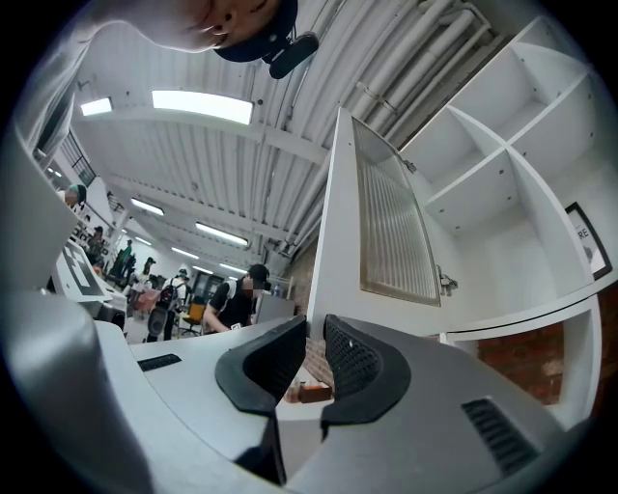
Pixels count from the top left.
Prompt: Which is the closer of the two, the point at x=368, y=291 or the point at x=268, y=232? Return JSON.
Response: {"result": "point at x=368, y=291"}

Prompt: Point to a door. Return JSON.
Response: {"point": [385, 222]}

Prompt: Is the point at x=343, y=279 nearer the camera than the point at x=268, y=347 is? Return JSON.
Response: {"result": false}

